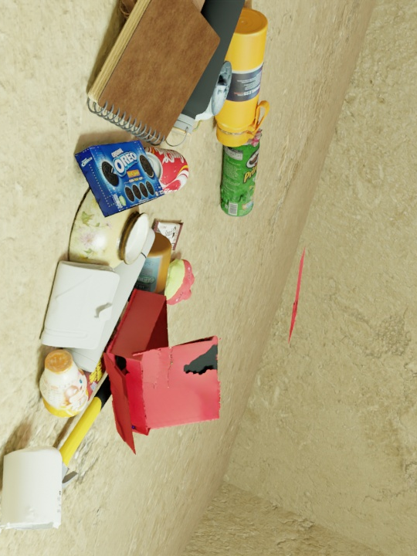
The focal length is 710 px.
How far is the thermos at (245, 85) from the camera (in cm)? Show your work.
Edge pixels: (259, 11), (235, 146)
True span across the line of sight ≈ 23.0 cm
Span in pixels = √((259 − 235)² + (146 − 11)²) = 137 px
Distance = focal length × true span ÷ span in pixels = 710 × 23.0 ÷ 137 = 119.2 cm
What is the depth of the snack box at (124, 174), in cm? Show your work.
Edge pixels: (86, 180), (152, 155)
True span across the line of sight ≈ 8.7 cm
Span in pixels = √((152 − 86)² + (180 − 155)²) = 71 px
Distance = focal length × true span ÷ span in pixels = 710 × 8.7 ÷ 71 = 87.0 cm
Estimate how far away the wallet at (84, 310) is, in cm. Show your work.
Edge pixels: (88, 264), (68, 348)
True span across the line of sight ≈ 11.1 cm
Span in pixels = √((88 − 68)² + (348 − 264)²) = 86 px
Distance = focal length × true span ÷ span in pixels = 710 × 11.1 ÷ 86 = 91.6 cm
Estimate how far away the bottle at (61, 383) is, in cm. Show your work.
Edge pixels: (63, 349), (63, 417)
True span across the line of sight ≈ 9.1 cm
Span in pixels = 417 − 349 = 68 px
Distance = focal length × true span ÷ span in pixels = 710 × 9.1 ÷ 68 = 95.0 cm
